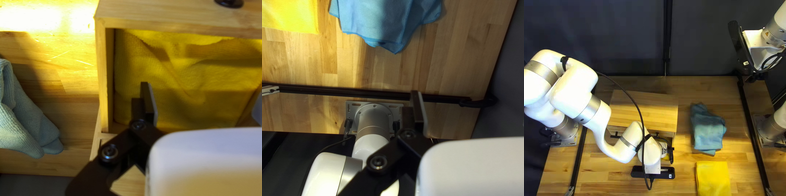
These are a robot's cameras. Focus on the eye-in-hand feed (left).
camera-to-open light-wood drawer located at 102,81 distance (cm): 13.0
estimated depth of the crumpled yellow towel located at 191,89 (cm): 19.5
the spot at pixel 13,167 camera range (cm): 51.9
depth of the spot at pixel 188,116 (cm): 22.0
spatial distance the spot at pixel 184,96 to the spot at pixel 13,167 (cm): 53.3
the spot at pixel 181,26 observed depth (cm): 10.0
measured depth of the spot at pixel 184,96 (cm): 20.0
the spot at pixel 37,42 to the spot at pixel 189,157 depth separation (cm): 13.3
